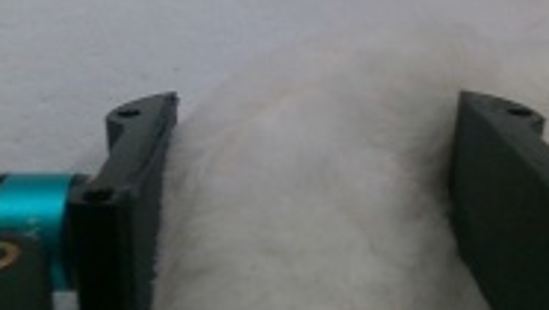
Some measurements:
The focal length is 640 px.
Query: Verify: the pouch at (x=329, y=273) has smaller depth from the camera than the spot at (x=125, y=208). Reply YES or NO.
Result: NO
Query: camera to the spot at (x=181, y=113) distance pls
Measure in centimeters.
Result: 10.5
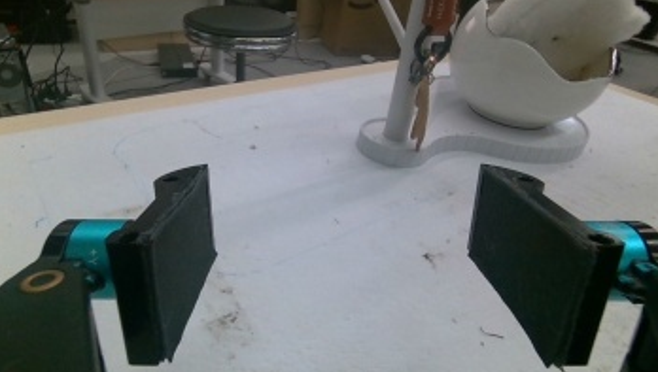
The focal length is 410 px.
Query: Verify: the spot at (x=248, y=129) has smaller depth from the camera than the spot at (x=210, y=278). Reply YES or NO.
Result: NO
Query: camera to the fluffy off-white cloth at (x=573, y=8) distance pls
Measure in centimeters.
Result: 32.0
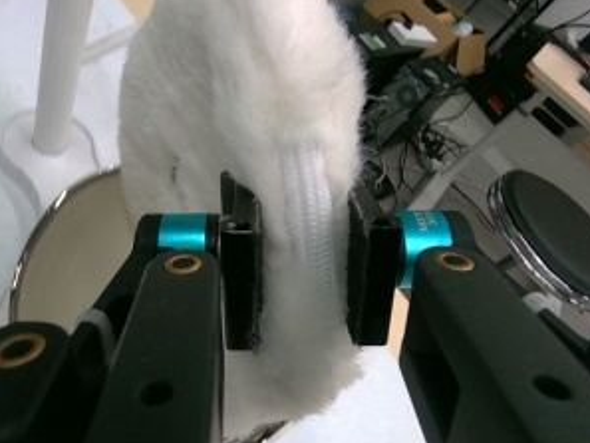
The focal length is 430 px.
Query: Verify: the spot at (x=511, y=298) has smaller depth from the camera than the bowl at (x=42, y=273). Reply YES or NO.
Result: YES
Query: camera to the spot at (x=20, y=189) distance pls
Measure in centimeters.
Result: 25.0
